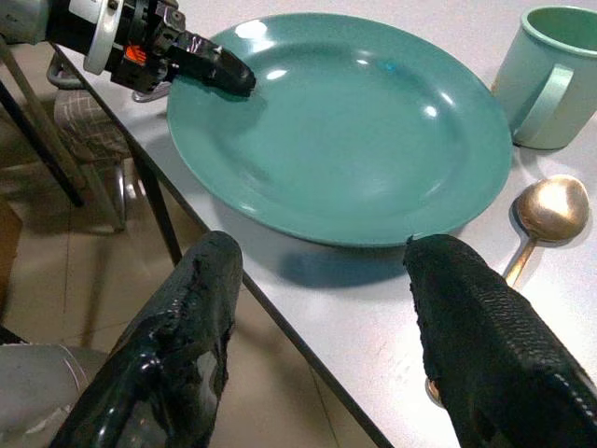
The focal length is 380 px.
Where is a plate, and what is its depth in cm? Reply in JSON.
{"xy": [336, 120], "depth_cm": 28.5}
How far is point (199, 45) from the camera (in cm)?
24.5
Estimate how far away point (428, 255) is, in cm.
8.6
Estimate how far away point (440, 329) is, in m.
0.076
